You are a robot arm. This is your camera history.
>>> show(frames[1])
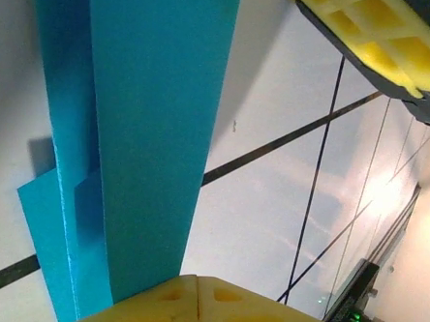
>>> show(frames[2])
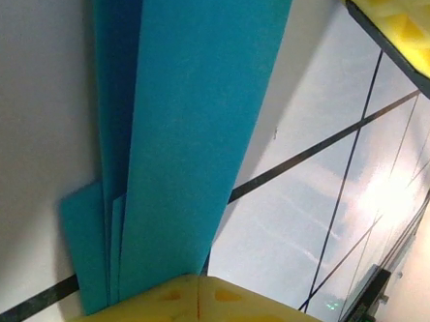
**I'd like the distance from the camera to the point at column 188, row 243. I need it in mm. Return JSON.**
{"value_mm": 85}

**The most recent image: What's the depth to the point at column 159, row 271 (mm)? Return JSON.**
{"value_mm": 80}

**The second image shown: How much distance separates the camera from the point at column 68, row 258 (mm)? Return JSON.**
{"value_mm": 63}

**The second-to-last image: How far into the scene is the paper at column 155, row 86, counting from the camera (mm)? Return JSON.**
{"value_mm": 69}

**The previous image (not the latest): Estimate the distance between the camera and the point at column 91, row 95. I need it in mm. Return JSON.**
{"value_mm": 63}

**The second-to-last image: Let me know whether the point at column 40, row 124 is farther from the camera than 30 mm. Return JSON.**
{"value": true}

